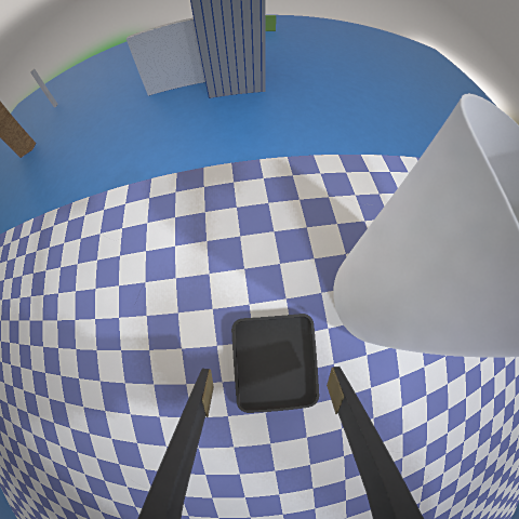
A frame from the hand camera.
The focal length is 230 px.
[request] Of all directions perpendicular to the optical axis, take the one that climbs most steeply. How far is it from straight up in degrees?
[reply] 72
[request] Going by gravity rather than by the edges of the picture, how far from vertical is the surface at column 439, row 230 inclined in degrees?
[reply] 1
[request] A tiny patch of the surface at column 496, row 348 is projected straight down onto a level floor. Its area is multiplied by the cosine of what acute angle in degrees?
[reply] 89
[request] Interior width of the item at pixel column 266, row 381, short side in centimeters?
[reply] 6
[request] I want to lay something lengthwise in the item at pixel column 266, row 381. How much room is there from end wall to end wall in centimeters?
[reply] 7
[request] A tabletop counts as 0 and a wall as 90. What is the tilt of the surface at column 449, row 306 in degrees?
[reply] 89
